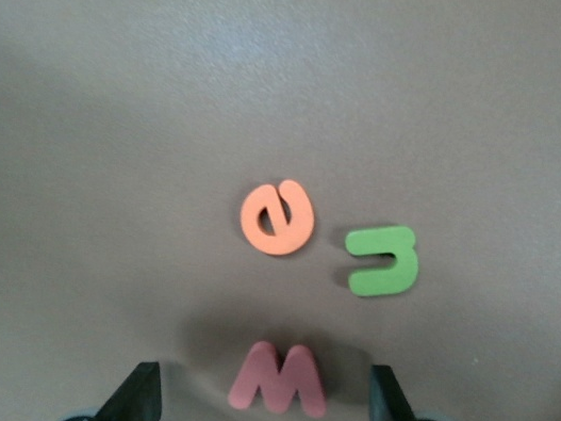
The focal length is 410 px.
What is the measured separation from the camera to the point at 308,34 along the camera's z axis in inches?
5.85

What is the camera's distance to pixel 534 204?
14.2 cm

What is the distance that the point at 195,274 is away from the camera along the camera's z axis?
0.516ft

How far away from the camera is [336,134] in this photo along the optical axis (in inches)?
5.87

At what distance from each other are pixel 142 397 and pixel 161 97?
0.105 metres

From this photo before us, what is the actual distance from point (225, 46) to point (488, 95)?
0.095m

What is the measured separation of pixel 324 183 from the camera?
5.92 inches

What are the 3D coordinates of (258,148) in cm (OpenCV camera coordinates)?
(-0.8, -2.2, 15.2)

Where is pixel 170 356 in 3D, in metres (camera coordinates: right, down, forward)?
(-0.043, 0.057, 0.160)

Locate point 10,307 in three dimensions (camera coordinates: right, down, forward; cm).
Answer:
(-10.8, 3.9, 16.6)

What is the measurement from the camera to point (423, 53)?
0.474 ft

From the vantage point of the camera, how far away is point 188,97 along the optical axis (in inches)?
6.08

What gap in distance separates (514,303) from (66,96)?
0.601ft

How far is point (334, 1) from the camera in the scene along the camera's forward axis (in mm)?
147

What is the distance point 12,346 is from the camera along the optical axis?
16.7 cm

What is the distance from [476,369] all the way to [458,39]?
11.9cm

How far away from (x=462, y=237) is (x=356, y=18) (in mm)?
86

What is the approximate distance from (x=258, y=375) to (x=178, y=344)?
34 mm
